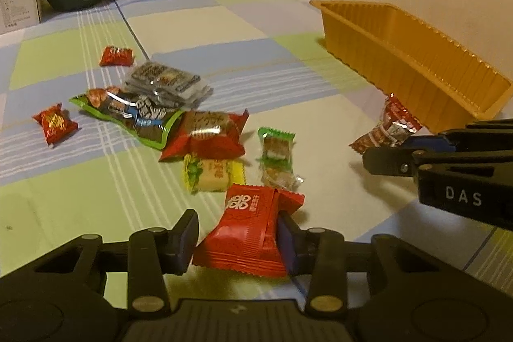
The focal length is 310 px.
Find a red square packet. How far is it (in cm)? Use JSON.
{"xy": [205, 134], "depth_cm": 22.1}
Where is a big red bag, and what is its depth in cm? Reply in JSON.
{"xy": [242, 244], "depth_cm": 13.8}
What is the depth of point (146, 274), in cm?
7.3
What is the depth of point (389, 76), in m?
0.311
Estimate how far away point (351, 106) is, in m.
0.308
